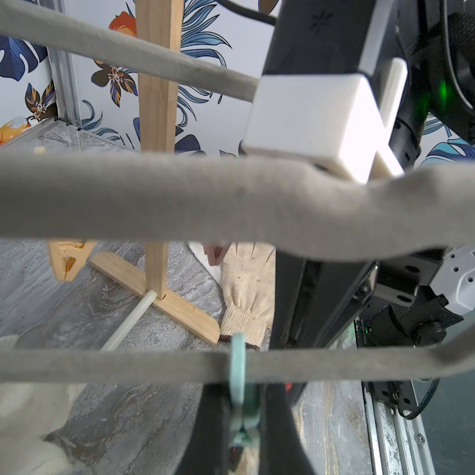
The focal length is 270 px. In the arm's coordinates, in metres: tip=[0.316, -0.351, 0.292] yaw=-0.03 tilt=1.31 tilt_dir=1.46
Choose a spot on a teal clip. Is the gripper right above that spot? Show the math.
Teal clip: at (245, 396)
Where the gripper would land: below the picture
Error right in the picture ≈ -0.004 m
Error up in the picture ≈ -0.010 m, ignoring height (the point only appears above the landing spot because of the viewpoint)
Picture right, in the arm's axes = (cos(yaw), sin(yaw)) = (cos(-0.03), sin(-0.03)) = (1.000, -0.030)
Picture up, in the arm's axes = (-sin(yaw), cos(yaw)) = (0.030, 1.000)
Move = error right × picture right + error up × picture up = -0.004 × (1.000, -0.030) + (-0.010) × (0.030, 1.000) = (-0.004, -0.010) m
Target = tip + move = (0.316, -0.351) + (-0.004, -0.010) = (0.312, -0.361) m
Distance to move = √((-0.004)² + (-0.010)²) = 0.011 m
Lined up (within 0.02 m)? 0.011 < 0.02, so yes
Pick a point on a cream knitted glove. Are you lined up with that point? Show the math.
Cream knitted glove: at (253, 301)
Where the gripper would land: below the picture
Error right in the picture ≈ 0.087 m
Error up in the picture ≈ 0.209 m
Picture right, in the arm's axes = (cos(yaw), sin(yaw)) = (cos(-0.03), sin(-0.03)) = (1.000, -0.030)
Picture up, in the arm's axes = (-sin(yaw), cos(yaw)) = (0.030, 1.000)
Move = error right × picture right + error up × picture up = 0.087 × (1.000, -0.030) + 0.209 × (0.030, 1.000) = (0.093, 0.206) m
Target = tip + move = (0.316, -0.351) + (0.093, 0.206) = (0.409, -0.145) m
Distance to move = √(0.093² + 0.206²) = 0.226 m
Lined up (within 0.02 m)? 0.226 ≥ 0.02, so no
